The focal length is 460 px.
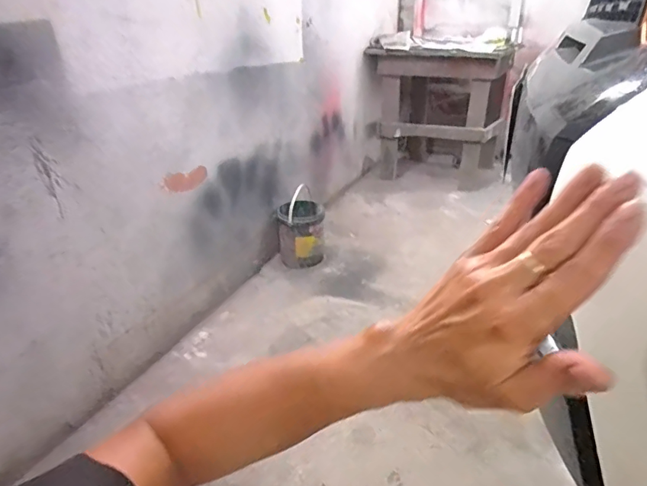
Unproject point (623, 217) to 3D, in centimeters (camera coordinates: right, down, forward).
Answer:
(14.3, -1.2, 21.8)

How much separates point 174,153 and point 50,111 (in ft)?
1.147

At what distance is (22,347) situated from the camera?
3.131 ft

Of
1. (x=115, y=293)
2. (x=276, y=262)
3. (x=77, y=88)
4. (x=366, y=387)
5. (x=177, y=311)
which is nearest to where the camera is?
(x=366, y=387)

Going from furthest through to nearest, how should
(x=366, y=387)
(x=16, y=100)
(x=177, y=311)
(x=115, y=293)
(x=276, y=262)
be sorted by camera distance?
(x=276, y=262)
(x=177, y=311)
(x=115, y=293)
(x=16, y=100)
(x=366, y=387)

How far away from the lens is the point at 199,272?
1446 mm

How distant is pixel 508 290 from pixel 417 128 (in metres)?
2.588

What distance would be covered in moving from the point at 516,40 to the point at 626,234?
8.965 ft

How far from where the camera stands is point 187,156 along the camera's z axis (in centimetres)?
132.8

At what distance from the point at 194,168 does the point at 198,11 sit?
0.418m

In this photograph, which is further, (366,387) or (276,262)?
(276,262)

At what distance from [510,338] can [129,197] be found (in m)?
1.103

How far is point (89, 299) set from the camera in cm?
108.0

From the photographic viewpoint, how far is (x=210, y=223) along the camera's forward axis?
1424 mm

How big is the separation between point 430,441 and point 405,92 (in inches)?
81.75

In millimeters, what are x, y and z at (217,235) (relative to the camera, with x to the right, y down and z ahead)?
(-340, -24, 1469)

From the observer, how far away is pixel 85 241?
106.4cm

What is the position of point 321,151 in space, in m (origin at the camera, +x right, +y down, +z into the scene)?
(-0.008, -0.426, 2.130)

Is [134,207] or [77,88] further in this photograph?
[134,207]

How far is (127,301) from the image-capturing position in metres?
1.155

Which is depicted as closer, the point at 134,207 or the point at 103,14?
the point at 103,14

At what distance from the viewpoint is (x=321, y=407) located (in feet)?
1.044

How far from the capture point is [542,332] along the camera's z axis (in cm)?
24.4
